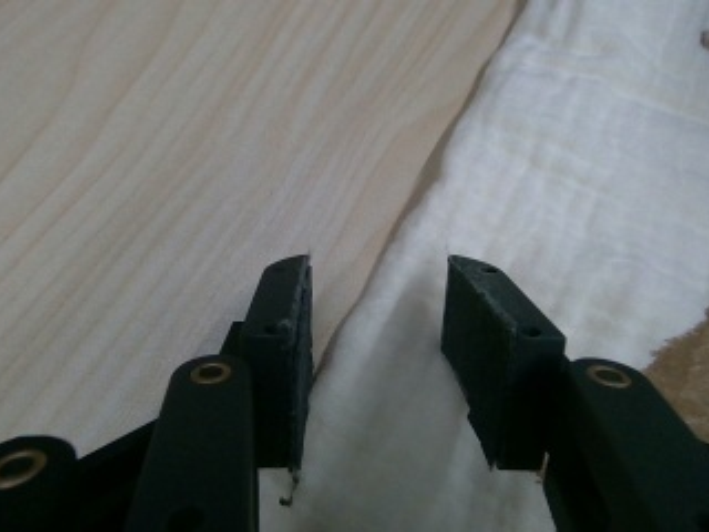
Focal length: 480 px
distance from the cloth at column 574, row 167 to the spot at column 614, row 100, in cm?
Answer:
roughly 3.4 cm
Hey, which is nearer the camera, the spot at column 371, row 98 or the spot at column 14, row 264?
Answer:
the spot at column 14, row 264
I want to know how far the cloth at column 574, row 167 is from the camera. Report lengths in cm.
Answer:
roughly 14.3 cm
From the spot at column 171, row 338, how far is the spot at column 371, row 98, in cm?
Answer:
roughly 9.1 cm
The spot at column 80, row 47 closer than 8 cm to the lens? Answer yes or no.
Answer:
no
Can you see whether the spot at column 614, row 100 or the spot at column 393, row 185 is farther from the camera?
Answer:
the spot at column 614, row 100
camera to the spot at column 424, row 205 distance pls
Report lengths in cm.
Answer:
roughly 13.1 cm
For this image, determine the depth of the spot at column 171, row 338. Report lengths in cm.
Answer:
roughly 10.8 cm
